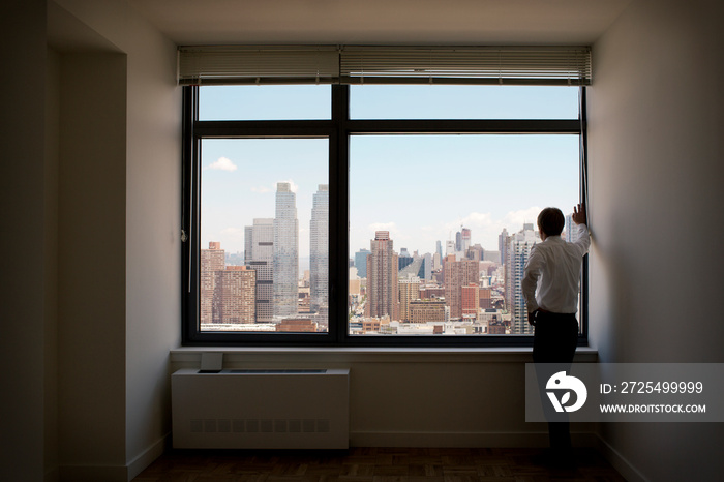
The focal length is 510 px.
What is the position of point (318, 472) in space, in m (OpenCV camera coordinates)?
(-0.26, 1.37, 3.00)

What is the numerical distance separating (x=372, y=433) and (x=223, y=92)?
2.62 m

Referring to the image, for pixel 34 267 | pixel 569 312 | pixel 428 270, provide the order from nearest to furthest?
pixel 34 267 < pixel 569 312 < pixel 428 270

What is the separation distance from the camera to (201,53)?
3.57m

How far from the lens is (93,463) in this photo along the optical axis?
9.41 feet

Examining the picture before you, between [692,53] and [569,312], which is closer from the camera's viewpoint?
[692,53]

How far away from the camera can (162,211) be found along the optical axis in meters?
3.33

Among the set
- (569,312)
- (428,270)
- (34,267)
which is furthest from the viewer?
(428,270)

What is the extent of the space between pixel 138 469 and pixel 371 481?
1.38m

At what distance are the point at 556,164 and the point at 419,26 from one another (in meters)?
1.38

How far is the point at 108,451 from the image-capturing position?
113 inches

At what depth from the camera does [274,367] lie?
343 centimetres

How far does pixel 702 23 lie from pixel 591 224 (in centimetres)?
151

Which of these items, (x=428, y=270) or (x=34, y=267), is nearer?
(x=34, y=267)

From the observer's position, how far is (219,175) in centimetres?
369

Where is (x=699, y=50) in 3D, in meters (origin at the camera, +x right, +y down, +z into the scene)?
(1.52, -0.86, 2.28)

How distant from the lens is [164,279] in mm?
3367

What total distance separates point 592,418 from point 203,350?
2631 millimetres

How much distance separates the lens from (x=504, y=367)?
3371 millimetres

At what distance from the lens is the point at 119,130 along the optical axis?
9.41 ft

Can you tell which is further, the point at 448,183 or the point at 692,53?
the point at 448,183

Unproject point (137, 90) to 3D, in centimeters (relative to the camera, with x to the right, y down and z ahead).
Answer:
(-133, -89, 300)

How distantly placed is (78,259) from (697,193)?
10.5 feet
